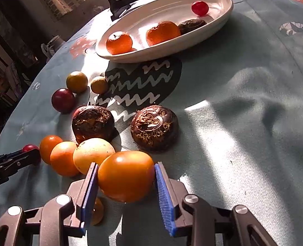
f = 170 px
1. depth check: the round orange fruit seen at (126, 176) vs the spot at (40, 38), which is farther
Use a full sentence.
For the round orange fruit seen at (126, 176) versus the spot at (40, 38), the deeper object is the spot at (40, 38).
2. The spot at (165, 42) is how far from the camera, in m? Use a full sentence.
The camera sees the spot at (165, 42) at a depth of 0.175 meters.
3. What is the depth value of the spot at (176, 158), in m? Use a full sentence.
Relative to the camera, the spot at (176, 158) sits at a depth of 0.135 meters.
4. How far away from the viewer does the spot at (75, 47) sit, in m? Use a full sentence.
The distance from the camera to the spot at (75, 47) comes out to 0.437 meters.
